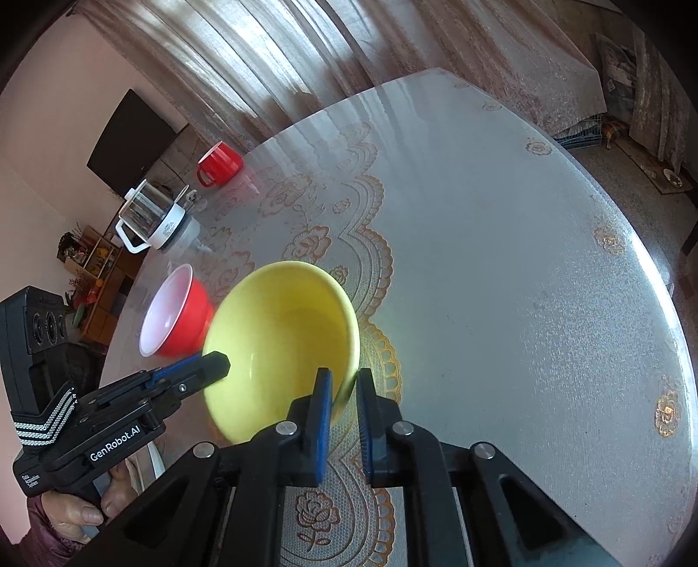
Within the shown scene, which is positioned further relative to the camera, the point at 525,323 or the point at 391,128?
the point at 391,128

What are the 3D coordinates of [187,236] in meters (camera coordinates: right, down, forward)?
(-0.328, -0.144, 0.485)

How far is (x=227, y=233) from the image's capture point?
36.5cm

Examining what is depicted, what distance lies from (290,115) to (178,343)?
1.65 metres

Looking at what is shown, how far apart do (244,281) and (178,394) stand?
0.08m

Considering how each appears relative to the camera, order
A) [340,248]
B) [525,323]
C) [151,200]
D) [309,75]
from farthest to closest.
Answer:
[309,75], [151,200], [340,248], [525,323]

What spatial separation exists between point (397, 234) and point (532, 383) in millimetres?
143

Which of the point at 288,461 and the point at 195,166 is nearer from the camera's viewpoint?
the point at 288,461

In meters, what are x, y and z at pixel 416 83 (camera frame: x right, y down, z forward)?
(0.139, -0.415, 0.361)

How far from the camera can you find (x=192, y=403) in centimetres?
22.7

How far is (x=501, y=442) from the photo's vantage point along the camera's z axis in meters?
0.10

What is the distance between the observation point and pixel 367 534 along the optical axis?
0.352 feet

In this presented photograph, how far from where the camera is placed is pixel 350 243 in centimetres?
22.1

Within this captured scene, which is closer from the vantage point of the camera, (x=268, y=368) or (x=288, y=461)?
(x=288, y=461)

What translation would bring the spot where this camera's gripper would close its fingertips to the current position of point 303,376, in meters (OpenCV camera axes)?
(-0.025, 0.007, 0.027)

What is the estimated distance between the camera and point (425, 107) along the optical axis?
0.29 m

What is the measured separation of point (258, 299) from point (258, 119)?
1.73m

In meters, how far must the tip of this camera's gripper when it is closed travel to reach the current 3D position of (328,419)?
0.04

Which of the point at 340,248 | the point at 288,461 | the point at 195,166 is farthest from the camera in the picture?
the point at 195,166

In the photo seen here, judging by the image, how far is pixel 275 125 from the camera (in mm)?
1394

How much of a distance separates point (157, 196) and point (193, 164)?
1.55 m

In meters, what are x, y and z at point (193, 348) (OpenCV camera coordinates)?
(-0.158, 0.047, 0.249)

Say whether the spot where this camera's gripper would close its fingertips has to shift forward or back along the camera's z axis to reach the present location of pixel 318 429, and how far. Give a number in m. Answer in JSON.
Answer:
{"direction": "back", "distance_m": 0.053}

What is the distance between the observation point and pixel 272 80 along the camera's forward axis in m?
1.12

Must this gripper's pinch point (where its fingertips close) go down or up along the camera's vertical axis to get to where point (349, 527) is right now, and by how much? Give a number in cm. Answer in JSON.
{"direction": "down", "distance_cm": 9.0}

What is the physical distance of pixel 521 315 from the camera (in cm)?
12.7
